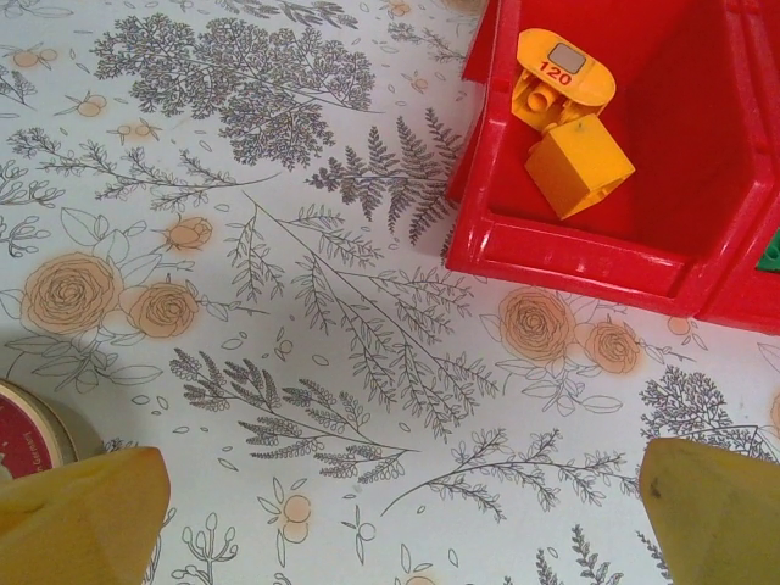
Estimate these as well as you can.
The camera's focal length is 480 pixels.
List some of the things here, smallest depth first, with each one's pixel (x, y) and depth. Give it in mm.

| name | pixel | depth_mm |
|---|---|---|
| round red tin | [33, 439] | 151 |
| yellow toy block | [575, 165] | 235 |
| red plastic bin | [686, 111] | 240 |
| yellow toy block | [558, 83] | 255 |

